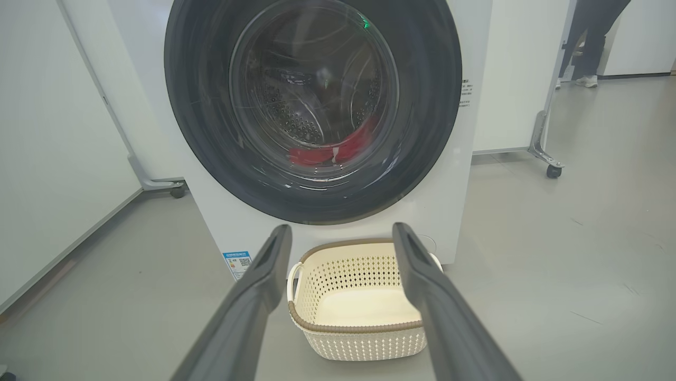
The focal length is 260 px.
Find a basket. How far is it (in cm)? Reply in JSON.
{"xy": [355, 316], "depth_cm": 55.0}
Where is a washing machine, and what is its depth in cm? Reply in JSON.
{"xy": [313, 93], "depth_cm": 47.9}
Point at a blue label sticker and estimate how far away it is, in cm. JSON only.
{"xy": [238, 260], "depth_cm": 61.6}
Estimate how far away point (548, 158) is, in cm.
100.1
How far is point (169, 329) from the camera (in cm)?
52.9
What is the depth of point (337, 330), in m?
0.385
